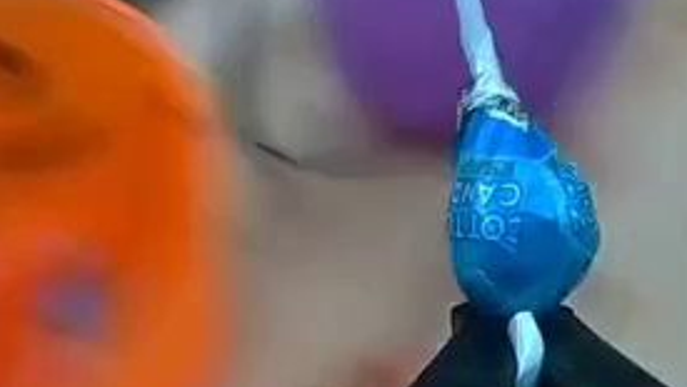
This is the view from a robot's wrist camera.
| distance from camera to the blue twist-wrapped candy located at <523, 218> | 9.9 cm. |
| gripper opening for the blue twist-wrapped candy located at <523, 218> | 1.8 cm. |
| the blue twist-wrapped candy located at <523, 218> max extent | 2.6 cm. |
